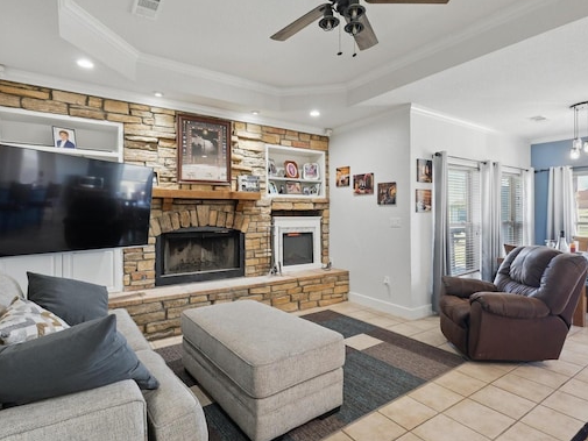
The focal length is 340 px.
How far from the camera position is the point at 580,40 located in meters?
2.59

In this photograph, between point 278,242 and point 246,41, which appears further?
point 278,242

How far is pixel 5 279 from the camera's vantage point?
2.06 meters

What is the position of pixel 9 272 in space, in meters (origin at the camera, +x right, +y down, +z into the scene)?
(-2.57, 0.47, 3.10)

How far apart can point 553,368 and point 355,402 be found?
5.92 ft

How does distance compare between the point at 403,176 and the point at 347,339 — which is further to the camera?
the point at 403,176

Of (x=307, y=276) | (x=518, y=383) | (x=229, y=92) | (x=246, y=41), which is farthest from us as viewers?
(x=307, y=276)

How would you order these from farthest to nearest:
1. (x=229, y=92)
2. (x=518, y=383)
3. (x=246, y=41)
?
(x=229, y=92), (x=246, y=41), (x=518, y=383)

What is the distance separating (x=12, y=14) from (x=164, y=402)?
264 cm

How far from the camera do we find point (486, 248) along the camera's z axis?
492 cm

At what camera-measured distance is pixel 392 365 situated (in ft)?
9.46

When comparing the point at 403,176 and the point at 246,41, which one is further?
the point at 403,176

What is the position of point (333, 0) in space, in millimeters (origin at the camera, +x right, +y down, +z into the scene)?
(229, -1274, 1961)

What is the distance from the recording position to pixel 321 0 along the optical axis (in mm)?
2518

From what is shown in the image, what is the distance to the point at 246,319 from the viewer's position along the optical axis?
2.38 m

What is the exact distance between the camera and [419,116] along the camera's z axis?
13.8 feet

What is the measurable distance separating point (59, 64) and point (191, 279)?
2538mm

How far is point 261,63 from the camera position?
11.7 feet

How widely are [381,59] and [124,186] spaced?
287 cm

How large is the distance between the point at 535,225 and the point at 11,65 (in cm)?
759

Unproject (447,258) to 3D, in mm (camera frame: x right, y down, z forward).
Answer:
(1947, 486, 4326)

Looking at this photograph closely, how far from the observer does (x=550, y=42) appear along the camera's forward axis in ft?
8.59

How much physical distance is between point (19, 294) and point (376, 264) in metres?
3.75
